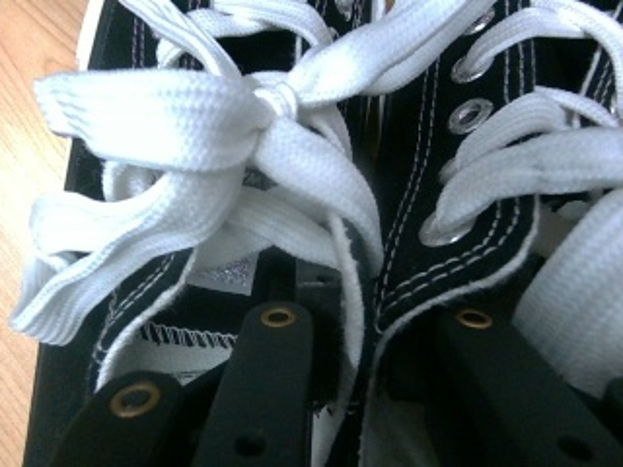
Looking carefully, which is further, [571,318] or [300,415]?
[571,318]

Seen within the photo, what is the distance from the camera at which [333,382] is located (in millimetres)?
83

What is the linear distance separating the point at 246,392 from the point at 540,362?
0.042 meters

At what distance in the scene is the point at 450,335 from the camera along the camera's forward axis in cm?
6.9

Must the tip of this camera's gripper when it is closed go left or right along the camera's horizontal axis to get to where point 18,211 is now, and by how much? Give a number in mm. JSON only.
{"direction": "left", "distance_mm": 114}

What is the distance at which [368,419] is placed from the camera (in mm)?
84

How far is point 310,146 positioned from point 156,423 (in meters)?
0.053

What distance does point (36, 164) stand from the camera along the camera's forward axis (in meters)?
0.154

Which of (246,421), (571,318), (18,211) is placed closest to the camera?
(246,421)

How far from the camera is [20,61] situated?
0.161 metres

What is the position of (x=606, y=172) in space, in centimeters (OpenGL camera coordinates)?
(5.3, 1.1, -7.6)

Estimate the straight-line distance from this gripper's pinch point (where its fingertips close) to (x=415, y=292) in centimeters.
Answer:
3.3

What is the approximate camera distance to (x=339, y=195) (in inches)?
3.27

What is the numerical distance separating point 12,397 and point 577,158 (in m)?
0.176

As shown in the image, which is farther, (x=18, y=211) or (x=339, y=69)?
(x=18, y=211)

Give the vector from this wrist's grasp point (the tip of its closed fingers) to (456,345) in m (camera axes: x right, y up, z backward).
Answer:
(0.015, -0.011, 0.046)

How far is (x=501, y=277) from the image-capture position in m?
0.080

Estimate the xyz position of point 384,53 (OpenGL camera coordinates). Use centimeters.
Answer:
(1.5, 3.7, -8.6)

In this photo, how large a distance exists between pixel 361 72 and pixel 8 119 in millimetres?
144

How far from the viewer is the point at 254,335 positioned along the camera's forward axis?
0.069 meters

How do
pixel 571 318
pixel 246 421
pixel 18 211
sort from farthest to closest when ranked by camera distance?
pixel 18 211 > pixel 571 318 > pixel 246 421

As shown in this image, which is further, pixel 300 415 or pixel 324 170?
pixel 324 170

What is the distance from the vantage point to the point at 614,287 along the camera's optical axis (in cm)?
7.1

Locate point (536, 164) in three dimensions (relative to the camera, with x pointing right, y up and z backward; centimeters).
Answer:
(4.3, 1.3, -8.1)

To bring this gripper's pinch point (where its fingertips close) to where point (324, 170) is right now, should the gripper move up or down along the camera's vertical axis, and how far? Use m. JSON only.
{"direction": "up", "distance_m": 0.018}

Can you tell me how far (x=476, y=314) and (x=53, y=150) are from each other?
0.155m

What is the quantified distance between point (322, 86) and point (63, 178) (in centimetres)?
11.6
